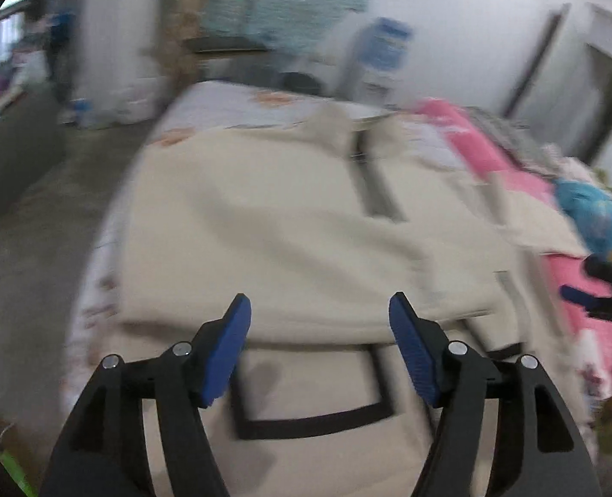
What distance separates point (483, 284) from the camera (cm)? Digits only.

24.5

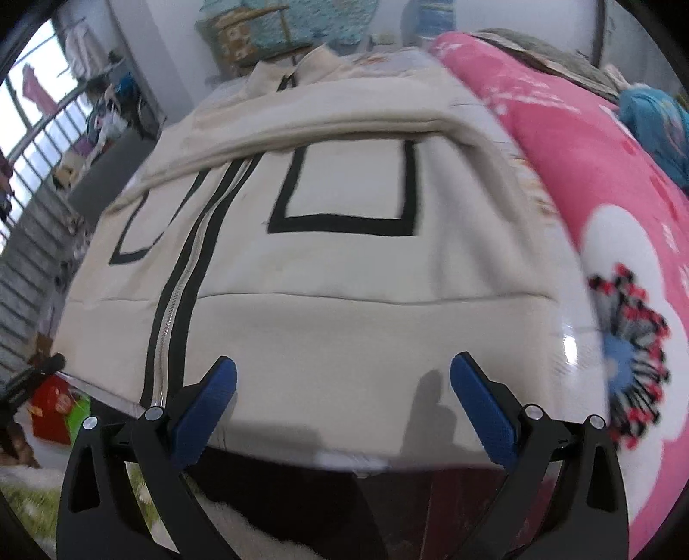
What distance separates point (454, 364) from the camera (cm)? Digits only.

10.5

